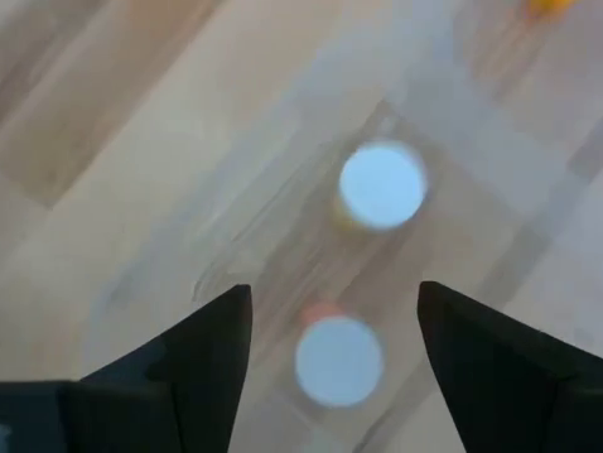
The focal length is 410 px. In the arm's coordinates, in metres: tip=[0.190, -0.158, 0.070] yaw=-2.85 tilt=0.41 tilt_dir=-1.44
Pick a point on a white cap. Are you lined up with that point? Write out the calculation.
White cap: at (339, 357)
Spot straight below the gripper: (305, 281)
Error right in the image ≈ 0.006 m
Error up in the image ≈ -0.019 m
Image right, in the arm's axes = (cos(yaw), sin(yaw)) = (cos(-2.85), sin(-2.85)) = (-0.958, -0.287)
Image up, in the arm's axes = (-sin(yaw), cos(yaw)) = (0.287, -0.958)
Move = error right × image right + error up × image up = 0.006 × (-0.958, -0.287) + (-0.019) × (0.287, -0.958) = (-0.011, 0.016) m
Goal = tip + move = (0.190, -0.158) + (-0.011, 0.016) = (0.179, -0.142) m
Distance to move = √((-0.011)² + 0.016²) = 0.019 m
Lined up (within 0.02 m)? 0.019 < 0.02, so yes
